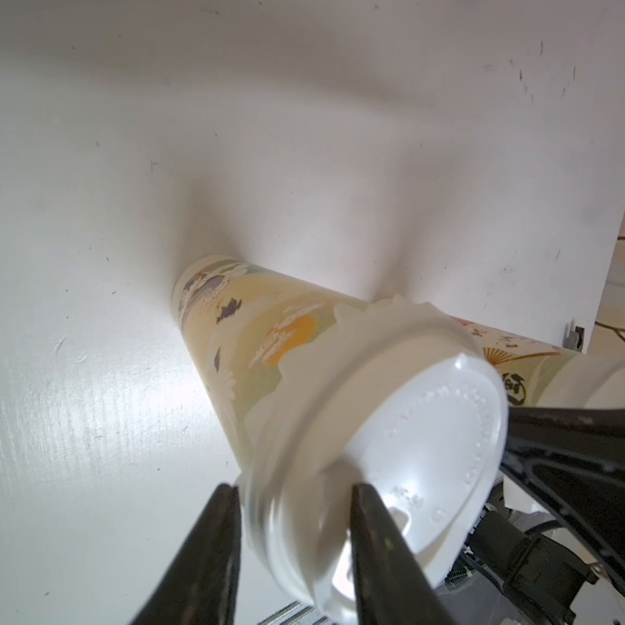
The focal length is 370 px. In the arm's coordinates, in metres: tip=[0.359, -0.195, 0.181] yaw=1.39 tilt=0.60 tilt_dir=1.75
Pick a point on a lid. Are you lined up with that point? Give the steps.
Lid: at (400, 420)
Spot straight below the gripper: (292, 499)
Error right in the image ≈ 0.031 m
Error up in the image ≈ 0.015 m
Image right, in the arm's axes = (cos(yaw), sin(yaw)) = (cos(1.39), sin(1.39)) = (0.180, 0.984)
Image up, in the arm's axes = (-sin(yaw), cos(yaw)) = (-0.984, 0.180)
Move = error right * image right + error up * image up = 0.031 * (0.180, 0.984) + 0.015 * (-0.984, 0.180) = (-0.009, 0.033) m
Goal = tip + move = (0.359, -0.195) + (-0.009, 0.033) = (0.350, -0.162) m
Distance to move = sqrt((-0.009)^2 + 0.033^2) = 0.034 m
Lined up (within 0.02 m)? 0.034 >= 0.02, so no
